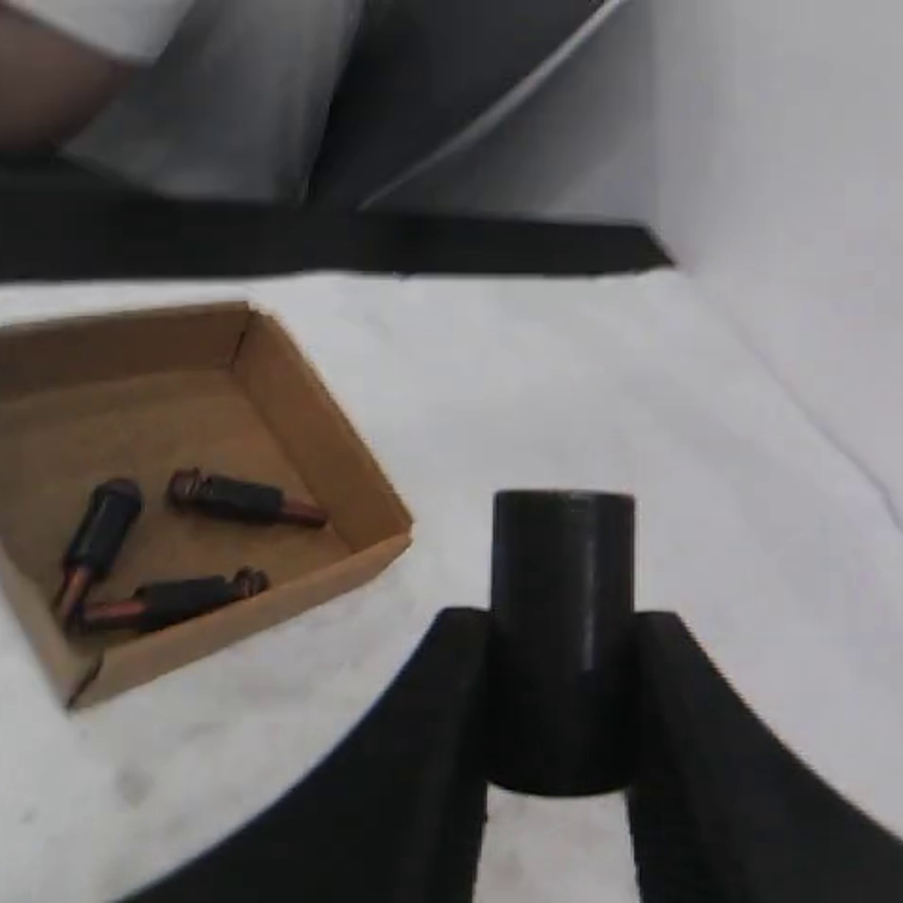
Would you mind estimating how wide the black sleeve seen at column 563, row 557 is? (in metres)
0.016
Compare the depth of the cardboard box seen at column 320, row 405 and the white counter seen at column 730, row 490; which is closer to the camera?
cardboard box
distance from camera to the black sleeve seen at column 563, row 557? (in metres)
0.104
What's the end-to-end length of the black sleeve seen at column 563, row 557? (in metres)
0.032
